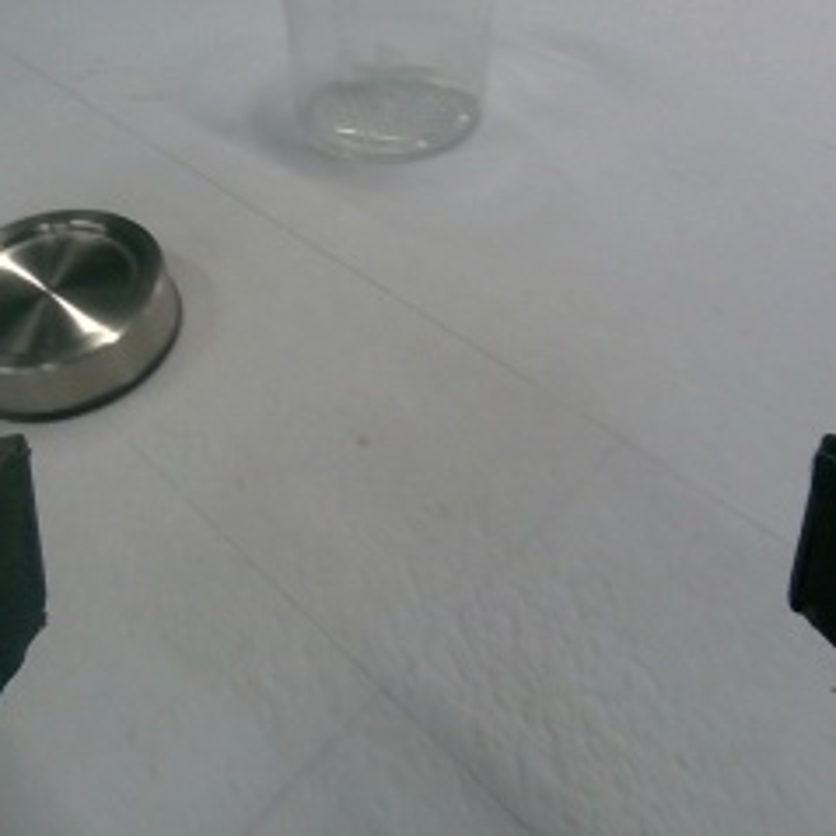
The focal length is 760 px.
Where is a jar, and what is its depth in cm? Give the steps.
Position in the image: (386, 78)
Edge pixels: (292, 80), (484, 80)
Size in pixels = 484 - 292 = 192 px
Real size ≈ 7.5 cm
Depth = focal length * real size / size in pixels = 760 * 7.5 / 192 = 29.7 cm
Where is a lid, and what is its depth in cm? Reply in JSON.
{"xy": [54, 313], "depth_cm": 22.0}
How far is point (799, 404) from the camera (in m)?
0.209
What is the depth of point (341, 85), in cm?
28.3
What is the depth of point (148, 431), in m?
0.215
